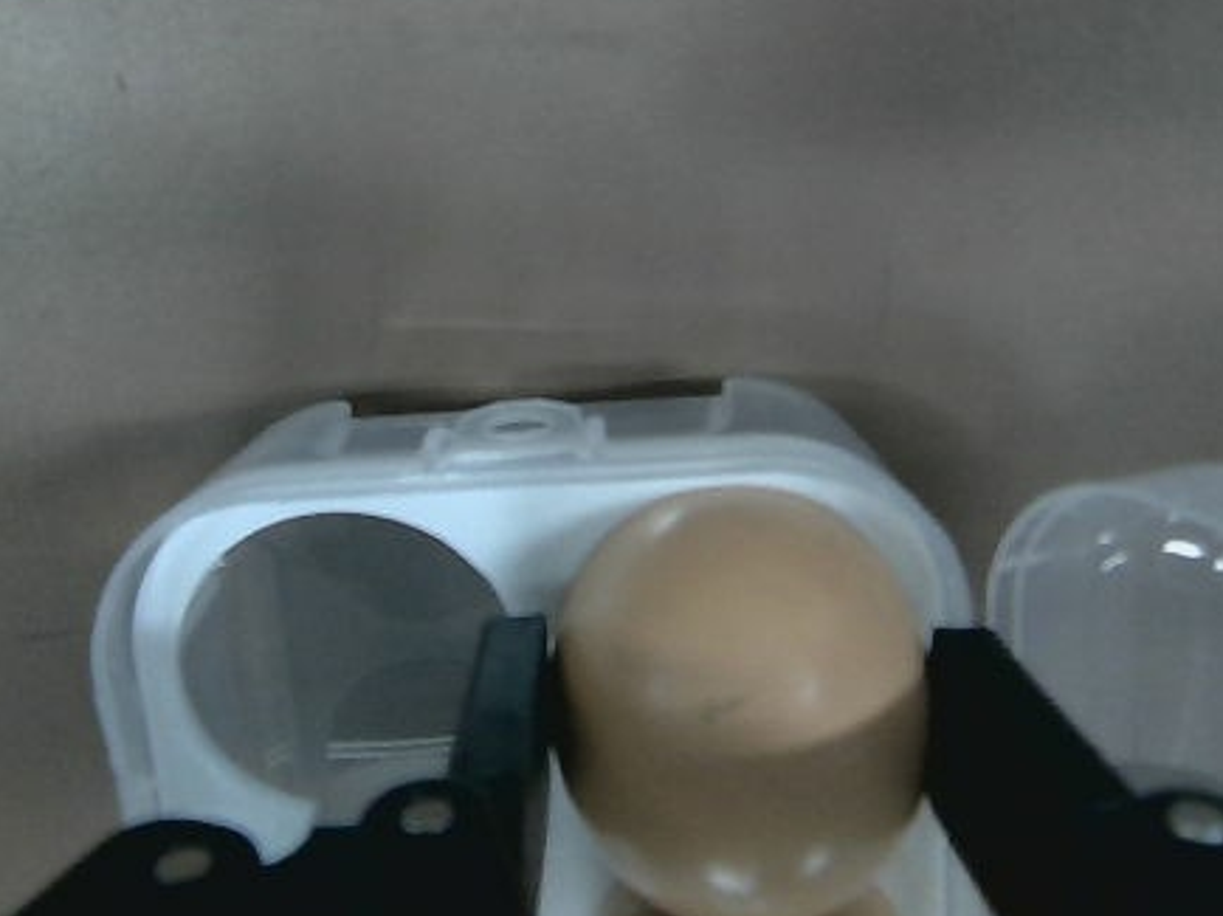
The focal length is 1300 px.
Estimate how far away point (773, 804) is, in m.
0.130
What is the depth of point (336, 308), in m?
0.188
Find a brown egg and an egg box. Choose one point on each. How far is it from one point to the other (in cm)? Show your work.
Brown egg: at (742, 689), depth ≈ 13.2 cm
Egg box: at (1213, 613), depth ≈ 18.8 cm
Difference in the image plane ≈ 7.4 cm
Depth difference = 18.8 - 13.2 = 5.6 cm
Straight-line distance = sqrt(difference in the image plane^2 + depth difference^2) = sqrt(7.4^2 + 5.6^2) = 9.3 cm
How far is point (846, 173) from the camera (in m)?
0.180
